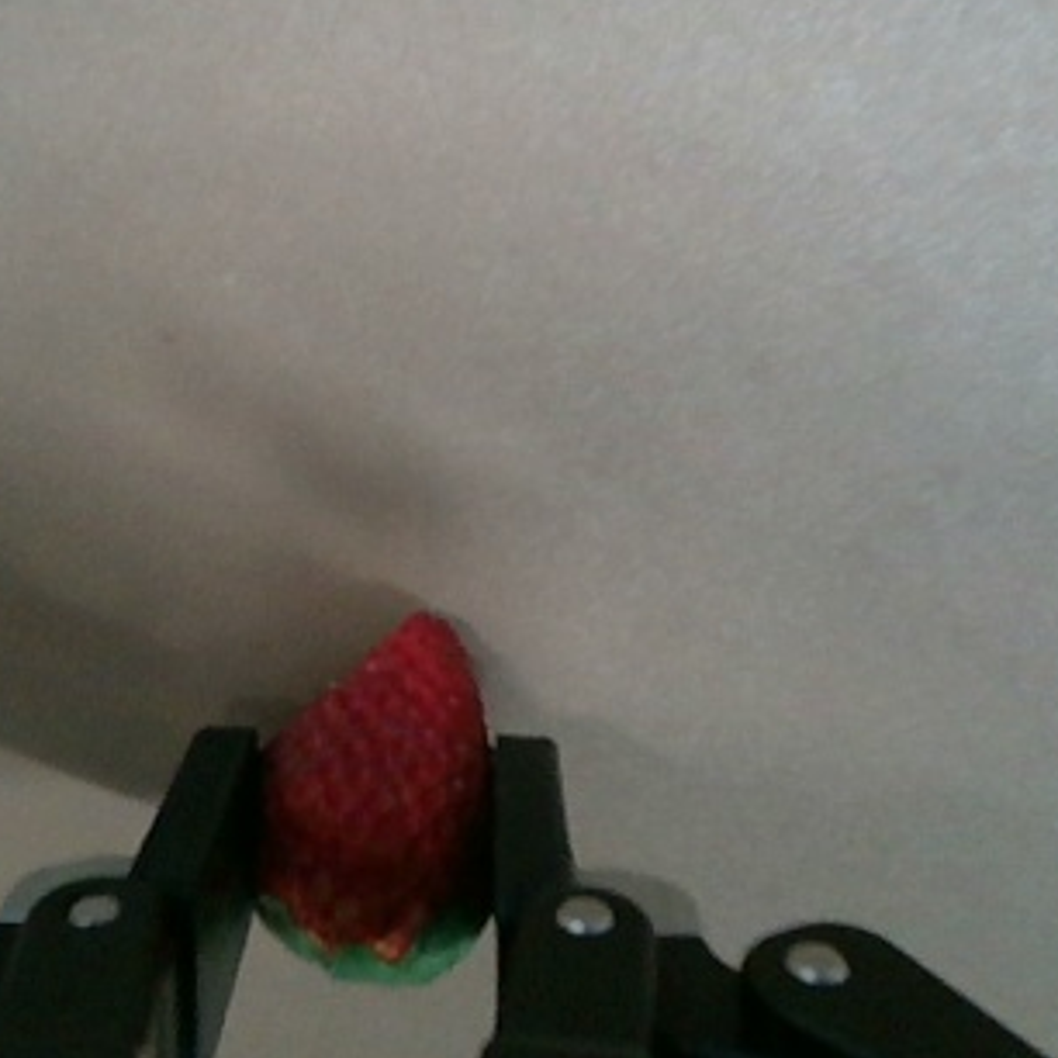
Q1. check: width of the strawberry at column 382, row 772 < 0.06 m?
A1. Yes

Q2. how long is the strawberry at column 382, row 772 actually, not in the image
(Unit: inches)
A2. 1.4

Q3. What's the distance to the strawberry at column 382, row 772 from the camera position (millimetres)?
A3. 148

